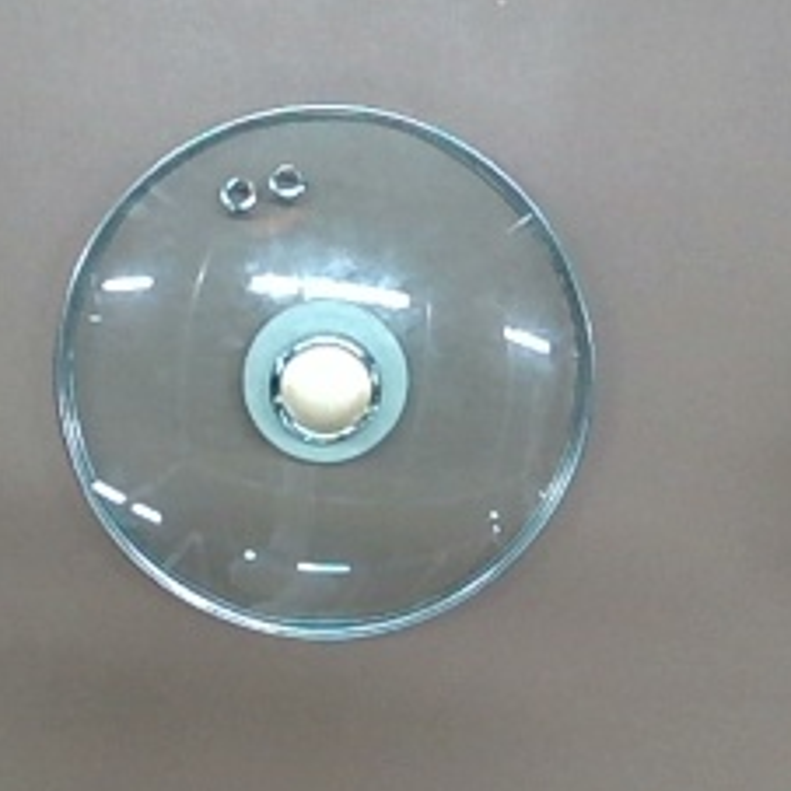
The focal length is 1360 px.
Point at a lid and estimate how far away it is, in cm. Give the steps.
Pixel: (320, 327)
Endpoints: (57, 374), (589, 374)
Size in the image = 589 - 57 = 532 px
Physical size ≈ 23.9 cm
Depth = focal length × physical size / size in the image = 1360 × 23.9 / 532 = 61.1 cm
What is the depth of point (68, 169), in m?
0.60
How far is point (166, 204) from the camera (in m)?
0.60
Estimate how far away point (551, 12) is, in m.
0.60
